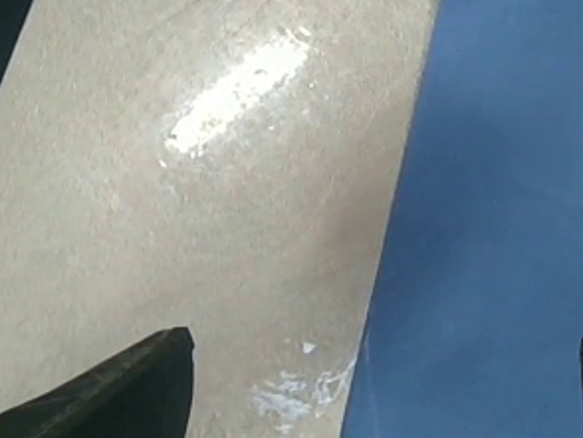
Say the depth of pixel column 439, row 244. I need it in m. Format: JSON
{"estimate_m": 0.215}
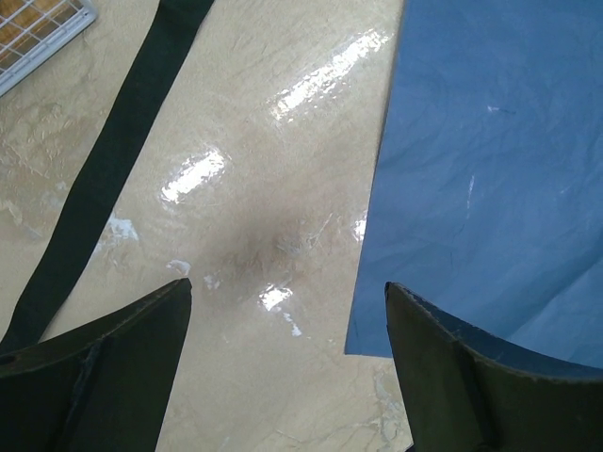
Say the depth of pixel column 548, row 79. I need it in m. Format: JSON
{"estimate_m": 0.239}
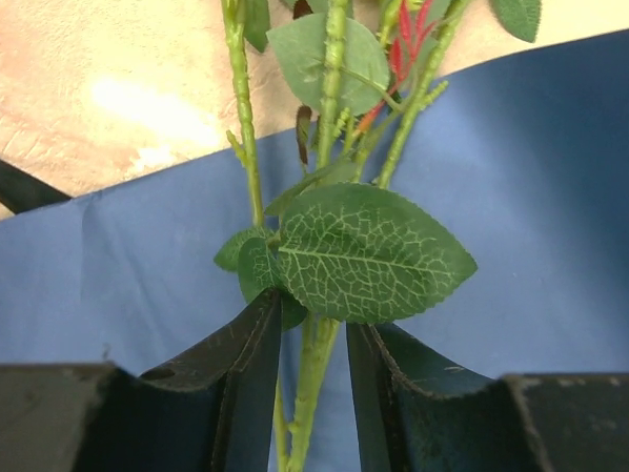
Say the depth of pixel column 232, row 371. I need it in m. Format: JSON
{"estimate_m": 0.075}
